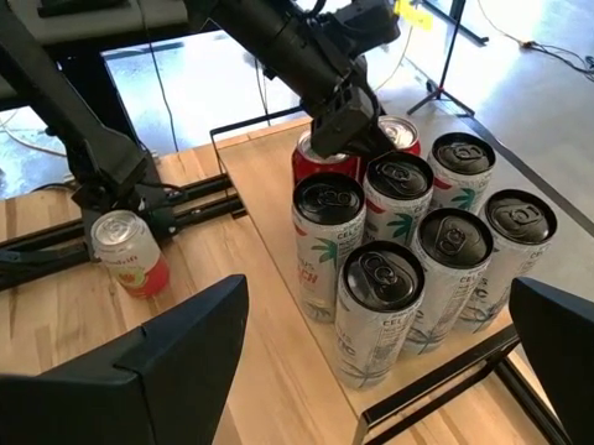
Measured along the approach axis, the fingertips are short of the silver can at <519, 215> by 19.0 cm.
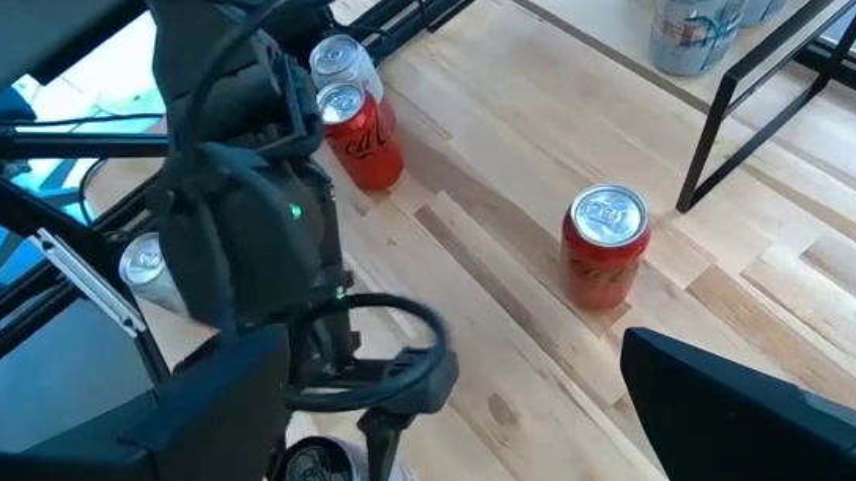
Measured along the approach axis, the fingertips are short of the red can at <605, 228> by 26.1 cm.
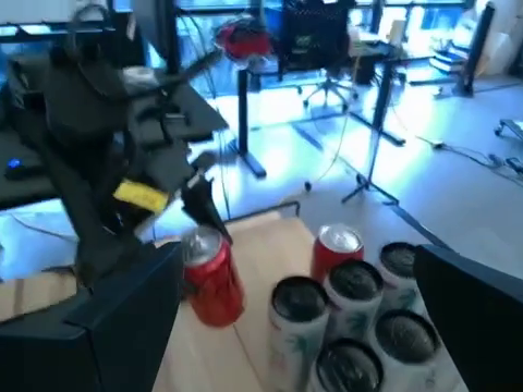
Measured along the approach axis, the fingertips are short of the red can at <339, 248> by 28.4 cm.
